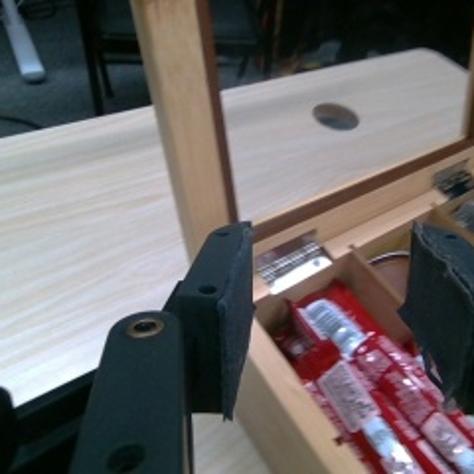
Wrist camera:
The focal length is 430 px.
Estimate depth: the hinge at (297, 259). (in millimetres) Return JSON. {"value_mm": 216}
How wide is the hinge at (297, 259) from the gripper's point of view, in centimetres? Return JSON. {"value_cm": 2}
